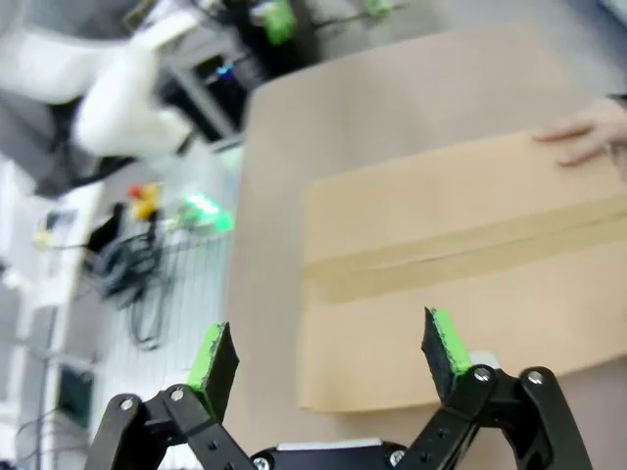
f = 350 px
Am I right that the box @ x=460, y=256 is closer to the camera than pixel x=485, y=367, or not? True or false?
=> False
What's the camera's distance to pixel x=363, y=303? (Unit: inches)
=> About 12.6 inches.
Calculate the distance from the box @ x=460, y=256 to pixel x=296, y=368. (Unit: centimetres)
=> roughly 24.2 centimetres
